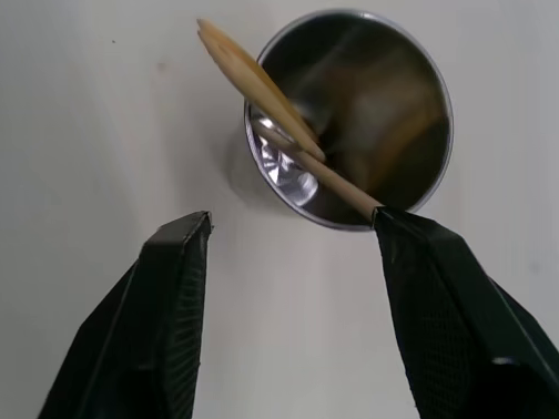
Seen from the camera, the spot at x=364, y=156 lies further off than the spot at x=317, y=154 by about 1.2 inches.
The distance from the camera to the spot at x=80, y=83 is 7.5 inches.
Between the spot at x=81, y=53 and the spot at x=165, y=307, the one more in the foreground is the spot at x=165, y=307.
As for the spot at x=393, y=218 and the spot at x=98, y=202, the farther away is the spot at x=98, y=202.
